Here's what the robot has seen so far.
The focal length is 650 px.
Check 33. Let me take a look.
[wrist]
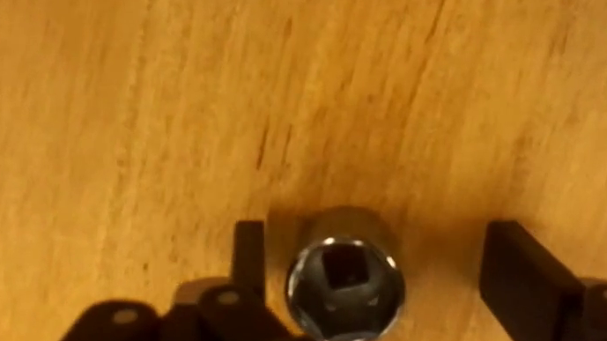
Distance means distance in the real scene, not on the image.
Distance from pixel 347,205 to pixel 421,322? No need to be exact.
0.04m

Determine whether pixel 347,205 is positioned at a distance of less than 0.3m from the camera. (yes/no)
yes

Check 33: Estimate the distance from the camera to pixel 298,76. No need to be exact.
0.17m

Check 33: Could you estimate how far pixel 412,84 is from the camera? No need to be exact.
0.17m

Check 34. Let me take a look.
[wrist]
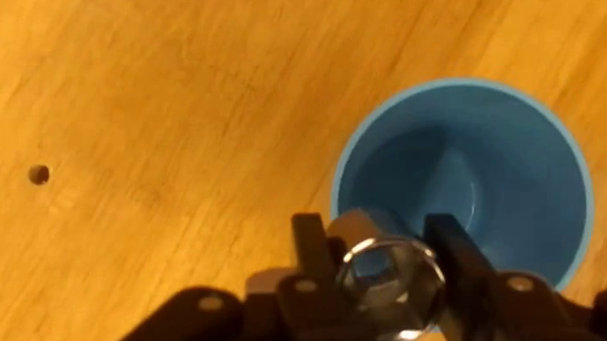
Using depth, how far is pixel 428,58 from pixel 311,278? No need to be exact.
0.18m

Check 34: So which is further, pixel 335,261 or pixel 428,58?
pixel 428,58

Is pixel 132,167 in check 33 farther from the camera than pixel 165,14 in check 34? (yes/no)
no

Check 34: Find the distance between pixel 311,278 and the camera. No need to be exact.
0.13m

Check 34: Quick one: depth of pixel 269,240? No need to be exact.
0.29m

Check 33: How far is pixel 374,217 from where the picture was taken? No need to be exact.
0.17m

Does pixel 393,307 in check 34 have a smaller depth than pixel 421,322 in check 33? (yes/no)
yes

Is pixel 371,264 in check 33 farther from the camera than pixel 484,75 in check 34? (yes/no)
no

